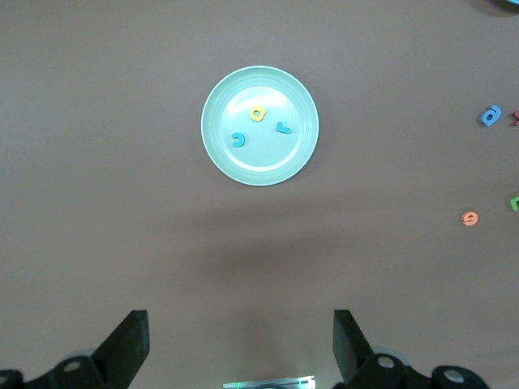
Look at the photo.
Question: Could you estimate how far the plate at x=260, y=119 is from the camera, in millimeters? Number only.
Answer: 540

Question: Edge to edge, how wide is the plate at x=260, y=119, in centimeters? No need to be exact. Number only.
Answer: 20

